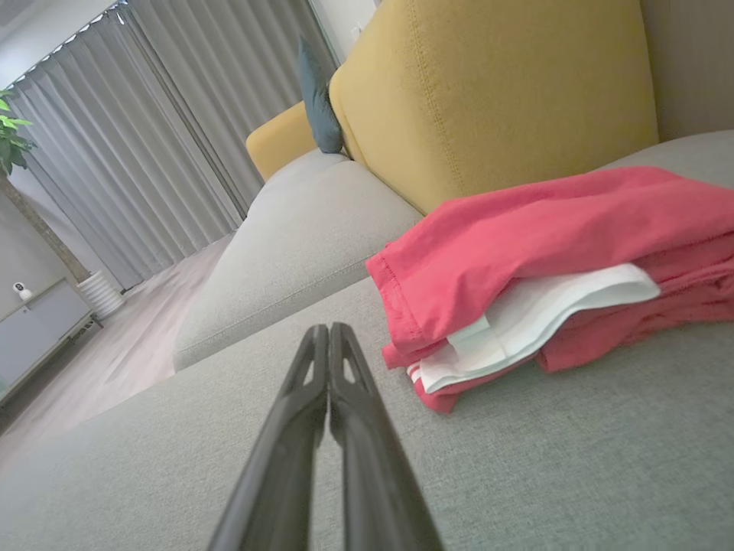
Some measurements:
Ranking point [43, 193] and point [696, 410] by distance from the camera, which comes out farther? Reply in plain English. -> Point [43, 193], I'd say.
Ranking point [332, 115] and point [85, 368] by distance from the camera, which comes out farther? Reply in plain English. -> Point [85, 368], I'd say.
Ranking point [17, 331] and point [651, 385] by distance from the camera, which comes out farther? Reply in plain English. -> Point [17, 331], I'd say.
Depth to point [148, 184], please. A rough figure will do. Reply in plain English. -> Approximately 349 cm.
